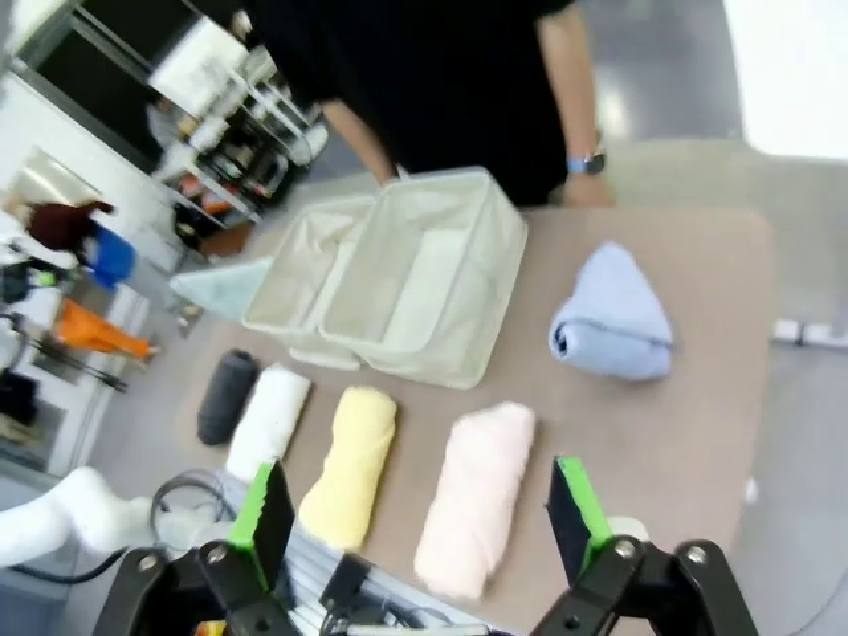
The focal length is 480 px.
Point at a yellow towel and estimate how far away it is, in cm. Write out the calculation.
Position in the image: (337, 506)
Edge pixels: (326, 458), (379, 476)
Size in pixels = √((379 - 326)² + (476 - 458)²) = 56 px
True size ≈ 7.9 cm
Distance = focal length · true size / size in pixels = 480 · 7.9 / 56 = 67.7 cm
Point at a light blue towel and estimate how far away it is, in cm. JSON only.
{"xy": [611, 330], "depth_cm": 45.0}
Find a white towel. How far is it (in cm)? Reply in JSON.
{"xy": [269, 420], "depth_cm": 78.9}
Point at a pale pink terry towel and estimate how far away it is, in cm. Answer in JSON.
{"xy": [469, 517], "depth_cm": 51.4}
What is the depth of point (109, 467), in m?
3.329
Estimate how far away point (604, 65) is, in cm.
218.2
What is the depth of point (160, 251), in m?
4.210
